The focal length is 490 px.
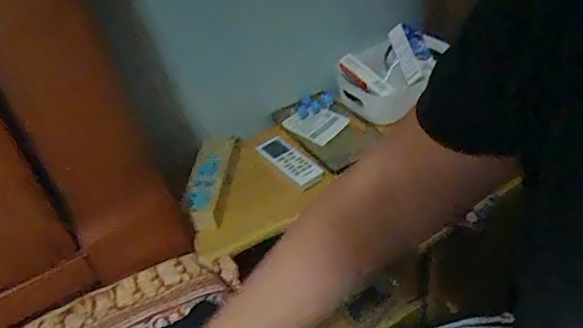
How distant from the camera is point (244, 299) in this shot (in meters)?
0.38

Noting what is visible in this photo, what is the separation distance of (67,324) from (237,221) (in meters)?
0.24

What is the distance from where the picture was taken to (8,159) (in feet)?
1.62

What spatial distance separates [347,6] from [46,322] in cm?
61.9

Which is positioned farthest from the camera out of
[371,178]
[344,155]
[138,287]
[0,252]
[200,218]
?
[344,155]

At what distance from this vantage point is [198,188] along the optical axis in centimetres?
69.9

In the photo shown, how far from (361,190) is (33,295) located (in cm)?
41.6

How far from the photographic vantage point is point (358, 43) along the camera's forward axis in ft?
2.83

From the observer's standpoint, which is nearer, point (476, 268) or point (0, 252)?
point (476, 268)

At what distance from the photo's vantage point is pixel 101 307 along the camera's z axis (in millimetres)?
574

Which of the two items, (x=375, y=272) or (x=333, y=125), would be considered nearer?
(x=375, y=272)

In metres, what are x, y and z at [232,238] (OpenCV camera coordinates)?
(-0.081, 0.102, 0.670)

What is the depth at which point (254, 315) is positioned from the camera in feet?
1.21

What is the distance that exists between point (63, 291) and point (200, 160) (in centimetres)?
25.2

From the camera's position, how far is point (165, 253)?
2.049 feet

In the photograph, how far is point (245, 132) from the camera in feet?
2.60

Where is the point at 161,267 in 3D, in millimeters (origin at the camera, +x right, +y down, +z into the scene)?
(-163, 130, 610)

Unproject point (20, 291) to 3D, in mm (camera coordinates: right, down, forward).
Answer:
(-303, 142, 545)

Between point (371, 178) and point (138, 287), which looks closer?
point (371, 178)

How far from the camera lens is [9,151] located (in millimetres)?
488

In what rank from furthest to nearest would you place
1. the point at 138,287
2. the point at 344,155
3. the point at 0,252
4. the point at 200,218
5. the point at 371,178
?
the point at 344,155 → the point at 200,218 → the point at 138,287 → the point at 0,252 → the point at 371,178

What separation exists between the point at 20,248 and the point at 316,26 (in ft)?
1.62
